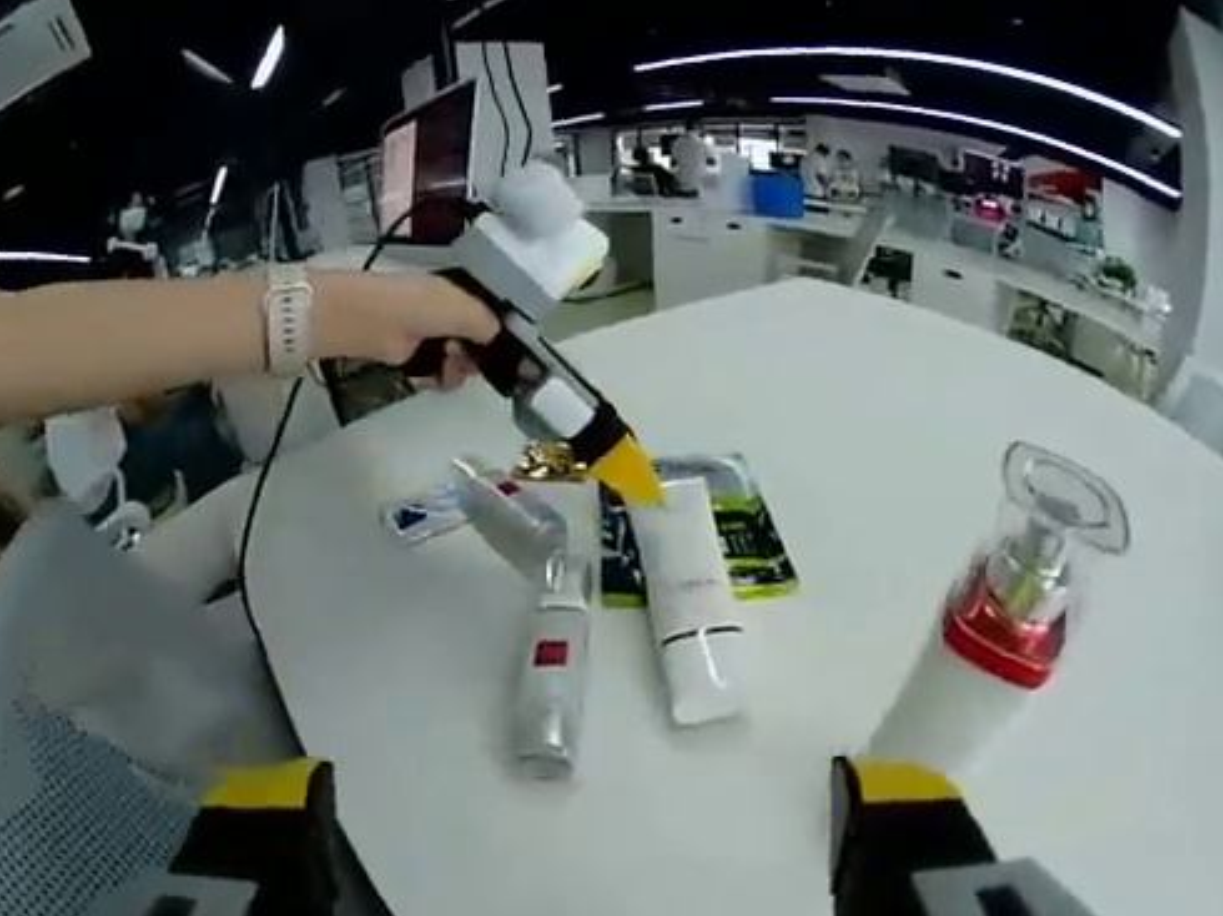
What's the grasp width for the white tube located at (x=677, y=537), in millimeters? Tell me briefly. The white tube located at (x=677, y=537) measures 41 millimeters across.
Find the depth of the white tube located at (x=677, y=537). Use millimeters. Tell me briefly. The range from the camera to the white tube located at (x=677, y=537) is 305 millimeters.
